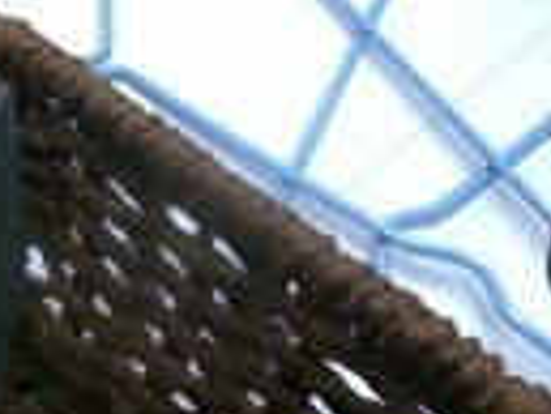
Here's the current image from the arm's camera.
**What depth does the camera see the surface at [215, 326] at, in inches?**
6.7 inches

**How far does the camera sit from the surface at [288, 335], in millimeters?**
156 millimeters

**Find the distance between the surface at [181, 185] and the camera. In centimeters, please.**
15.8 centimeters

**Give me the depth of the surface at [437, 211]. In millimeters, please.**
312 millimeters

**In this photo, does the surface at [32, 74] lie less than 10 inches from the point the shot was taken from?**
yes

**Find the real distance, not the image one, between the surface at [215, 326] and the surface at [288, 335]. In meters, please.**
0.019 meters

